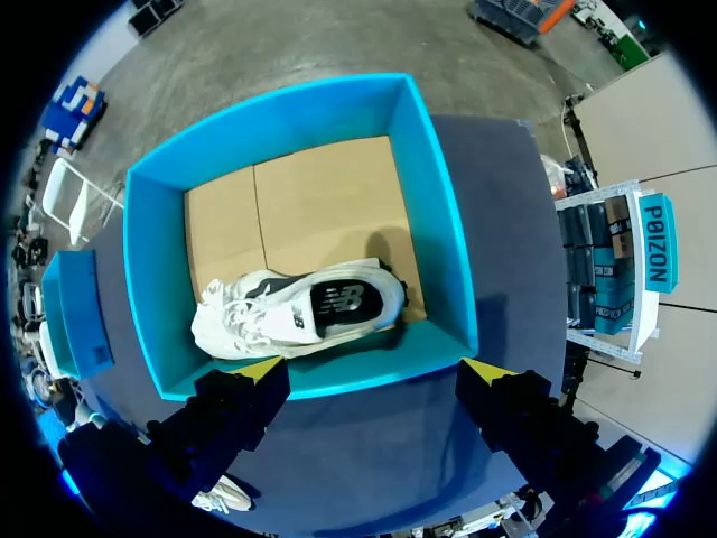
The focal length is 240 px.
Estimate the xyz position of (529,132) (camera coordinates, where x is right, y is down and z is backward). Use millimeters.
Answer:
(325, -299, -346)

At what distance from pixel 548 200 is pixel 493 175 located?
0.463 feet

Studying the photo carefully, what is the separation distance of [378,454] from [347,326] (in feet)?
0.94

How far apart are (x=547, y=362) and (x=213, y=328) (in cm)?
57.8

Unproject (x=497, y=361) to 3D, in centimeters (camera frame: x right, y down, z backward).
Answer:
(21.7, 15.0, -35.4)

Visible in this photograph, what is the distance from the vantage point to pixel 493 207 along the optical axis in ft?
1.13

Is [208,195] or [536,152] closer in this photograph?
[208,195]

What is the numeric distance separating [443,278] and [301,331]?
155mm

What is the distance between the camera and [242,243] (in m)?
0.31

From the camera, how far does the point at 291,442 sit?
327mm

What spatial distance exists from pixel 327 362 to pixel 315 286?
0.09 m

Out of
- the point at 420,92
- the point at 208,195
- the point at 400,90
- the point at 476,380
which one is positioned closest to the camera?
the point at 476,380

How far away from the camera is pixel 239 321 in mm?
228

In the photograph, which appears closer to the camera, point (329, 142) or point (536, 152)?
point (329, 142)

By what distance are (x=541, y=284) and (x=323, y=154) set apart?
0.43 m

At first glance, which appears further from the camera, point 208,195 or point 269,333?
point 208,195

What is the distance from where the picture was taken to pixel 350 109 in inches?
9.15

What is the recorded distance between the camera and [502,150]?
0.34 metres

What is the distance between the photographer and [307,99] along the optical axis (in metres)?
0.19

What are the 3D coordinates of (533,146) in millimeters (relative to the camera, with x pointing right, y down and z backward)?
(328, -266, -348)

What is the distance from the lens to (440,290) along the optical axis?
0.26 m

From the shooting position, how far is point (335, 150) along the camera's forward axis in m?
0.31

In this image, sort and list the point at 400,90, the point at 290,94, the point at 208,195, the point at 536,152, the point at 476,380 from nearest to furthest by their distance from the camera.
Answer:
1. the point at 476,380
2. the point at 290,94
3. the point at 400,90
4. the point at 208,195
5. the point at 536,152
